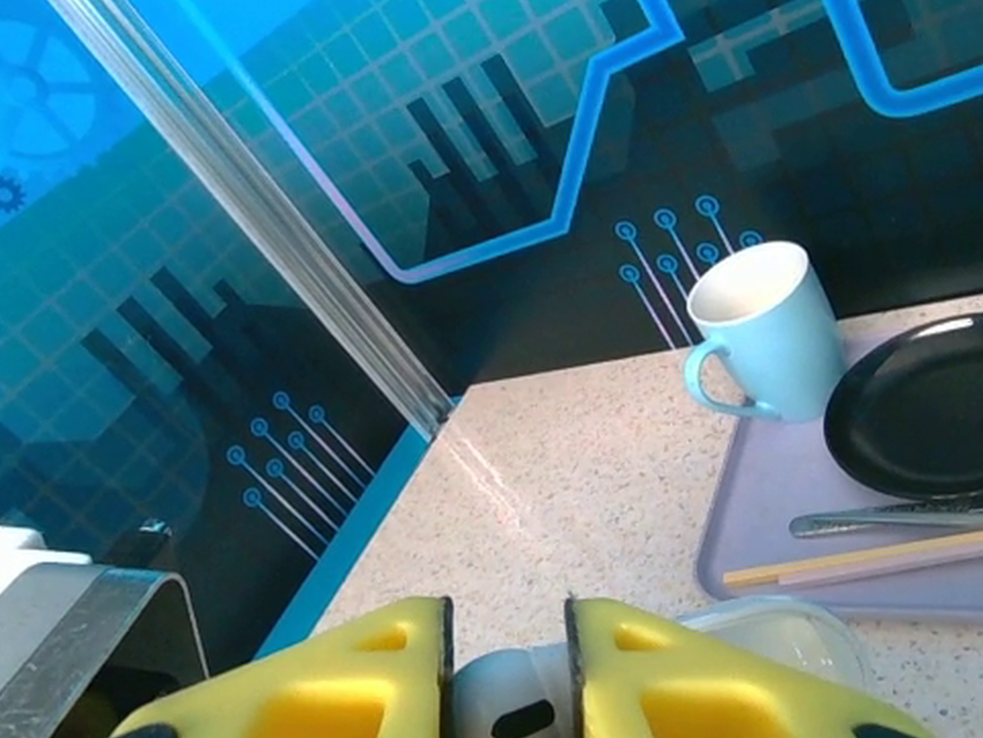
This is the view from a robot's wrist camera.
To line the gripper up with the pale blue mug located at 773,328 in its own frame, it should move 166 mm to the right and 136 mm down.
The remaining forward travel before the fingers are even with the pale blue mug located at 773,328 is 380 mm.
